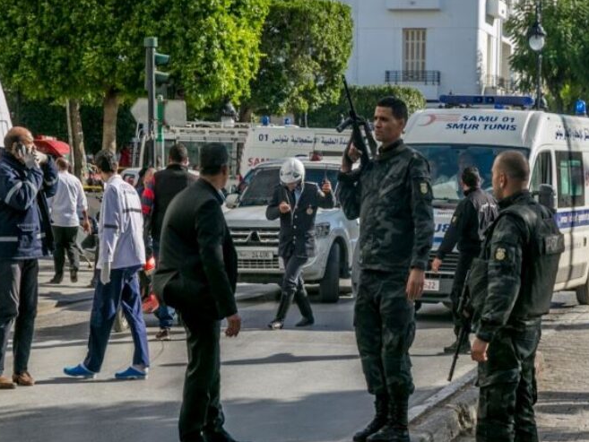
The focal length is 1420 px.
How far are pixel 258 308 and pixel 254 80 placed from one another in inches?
1349

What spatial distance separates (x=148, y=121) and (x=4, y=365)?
720 centimetres

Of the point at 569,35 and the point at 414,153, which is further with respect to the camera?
the point at 569,35

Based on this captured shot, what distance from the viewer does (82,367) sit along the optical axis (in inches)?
446

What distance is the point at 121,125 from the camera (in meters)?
55.7

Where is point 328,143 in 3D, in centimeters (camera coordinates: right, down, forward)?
(76, -173, 3164)

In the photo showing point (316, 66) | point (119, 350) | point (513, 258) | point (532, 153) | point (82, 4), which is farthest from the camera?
point (316, 66)

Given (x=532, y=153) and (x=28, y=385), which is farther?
(x=532, y=153)

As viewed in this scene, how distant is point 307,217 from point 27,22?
66.0ft

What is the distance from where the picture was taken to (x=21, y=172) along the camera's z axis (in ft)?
34.4

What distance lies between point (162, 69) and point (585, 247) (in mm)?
17383

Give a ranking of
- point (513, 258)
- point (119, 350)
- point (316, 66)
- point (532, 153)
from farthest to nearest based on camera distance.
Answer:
point (316, 66)
point (532, 153)
point (119, 350)
point (513, 258)

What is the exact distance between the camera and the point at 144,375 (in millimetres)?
11369

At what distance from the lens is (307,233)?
15.0 m

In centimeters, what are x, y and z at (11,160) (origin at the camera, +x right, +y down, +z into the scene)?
(-209, -44, 1047)

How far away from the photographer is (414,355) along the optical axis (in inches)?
519

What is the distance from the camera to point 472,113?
16.6 metres

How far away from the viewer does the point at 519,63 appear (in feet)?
190

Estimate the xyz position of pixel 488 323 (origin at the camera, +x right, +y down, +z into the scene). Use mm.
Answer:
(941, 496, 6933)

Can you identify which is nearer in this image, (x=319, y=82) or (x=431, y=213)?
(x=431, y=213)

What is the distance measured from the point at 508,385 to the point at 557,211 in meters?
9.94

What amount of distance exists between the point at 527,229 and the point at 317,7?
153ft

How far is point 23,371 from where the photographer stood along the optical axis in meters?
10.9
